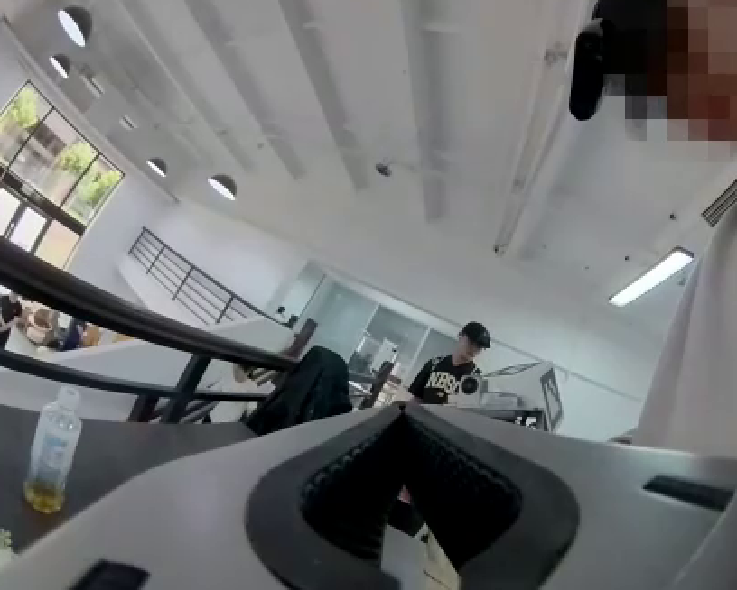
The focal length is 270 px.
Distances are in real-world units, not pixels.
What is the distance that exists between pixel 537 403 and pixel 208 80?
541.1 cm

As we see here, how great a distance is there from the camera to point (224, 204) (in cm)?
567.5

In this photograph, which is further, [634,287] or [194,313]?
[194,313]

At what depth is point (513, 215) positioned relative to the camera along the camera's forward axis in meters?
2.78

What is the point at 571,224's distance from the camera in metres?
2.54

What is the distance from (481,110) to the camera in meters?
2.14

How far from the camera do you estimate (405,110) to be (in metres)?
2.67

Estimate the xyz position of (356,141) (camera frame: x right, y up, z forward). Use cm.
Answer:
(-21.2, 223.4, 363.9)

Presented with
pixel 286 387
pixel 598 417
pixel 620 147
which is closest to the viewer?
pixel 286 387

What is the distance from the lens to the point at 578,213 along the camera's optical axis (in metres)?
2.36

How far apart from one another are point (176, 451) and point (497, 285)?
3916 mm

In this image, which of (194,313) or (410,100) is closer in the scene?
(410,100)

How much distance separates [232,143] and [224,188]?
1.57 metres

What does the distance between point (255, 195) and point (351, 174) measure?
256.8cm

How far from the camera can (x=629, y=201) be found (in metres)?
1.83

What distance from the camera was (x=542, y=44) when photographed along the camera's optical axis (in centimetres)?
111.8

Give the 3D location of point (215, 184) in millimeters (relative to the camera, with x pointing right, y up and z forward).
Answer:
(-2398, 1654, 3816)

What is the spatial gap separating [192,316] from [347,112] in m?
4.57

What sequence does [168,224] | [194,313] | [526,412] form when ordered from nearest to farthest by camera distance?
[526,412] → [194,313] → [168,224]

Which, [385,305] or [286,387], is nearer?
[286,387]

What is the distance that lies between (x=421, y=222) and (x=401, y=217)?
1.232ft

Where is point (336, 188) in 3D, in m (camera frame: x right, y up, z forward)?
(-0.635, 2.031, 5.003)

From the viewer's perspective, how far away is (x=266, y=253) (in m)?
5.05
